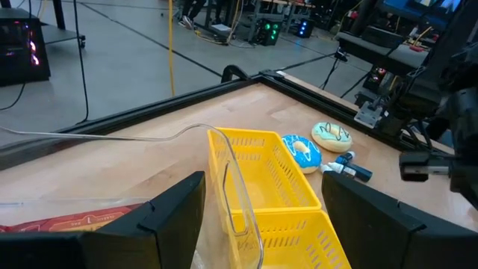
Q: What's the remaining forward stroke to the blue donut seen at x=302, y=149 (cm)?
A: around 28.7cm
Q: Which way must you shift to be aligned with the blue donut seen at x=302, y=149: left or right?
A: right
